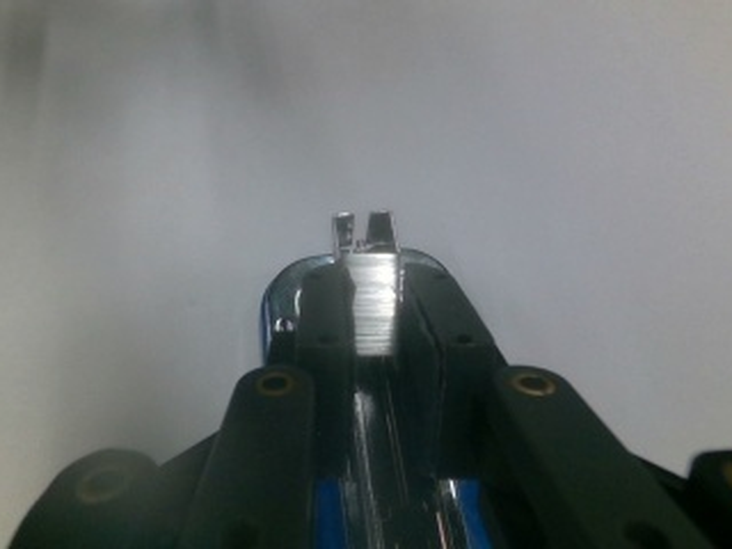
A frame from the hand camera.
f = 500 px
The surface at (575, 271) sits 0.166m from the camera.
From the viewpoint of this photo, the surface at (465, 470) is 0.076m away.
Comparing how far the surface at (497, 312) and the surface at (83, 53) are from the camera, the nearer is the surface at (497, 312).
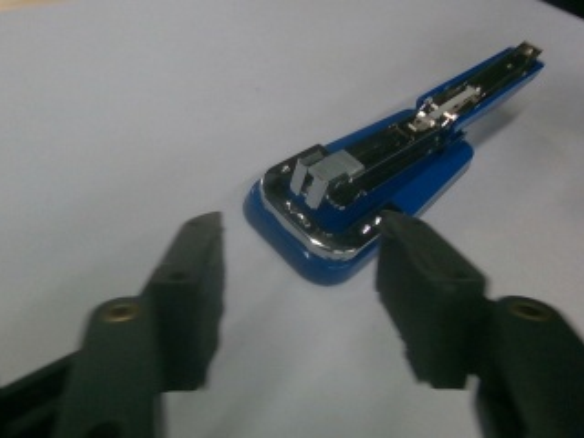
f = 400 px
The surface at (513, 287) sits 0.185m from the camera.
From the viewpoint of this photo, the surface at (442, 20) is 0.367m away.
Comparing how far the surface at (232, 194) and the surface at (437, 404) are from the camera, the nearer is the surface at (437, 404).
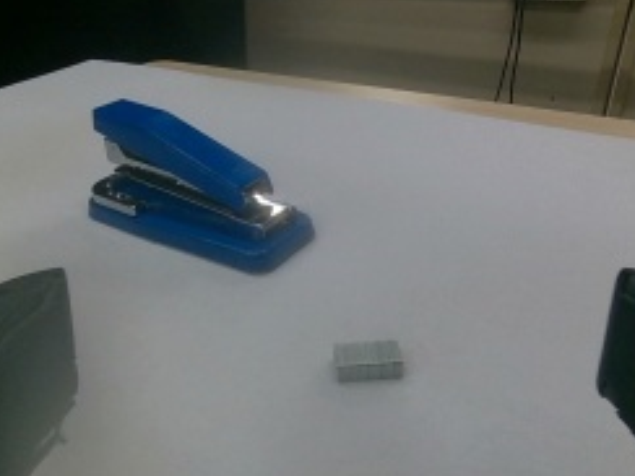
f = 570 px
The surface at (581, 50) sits 1.394m from the camera.
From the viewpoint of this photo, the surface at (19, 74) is 0.928m away.
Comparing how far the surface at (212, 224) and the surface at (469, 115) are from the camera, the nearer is the surface at (212, 224).
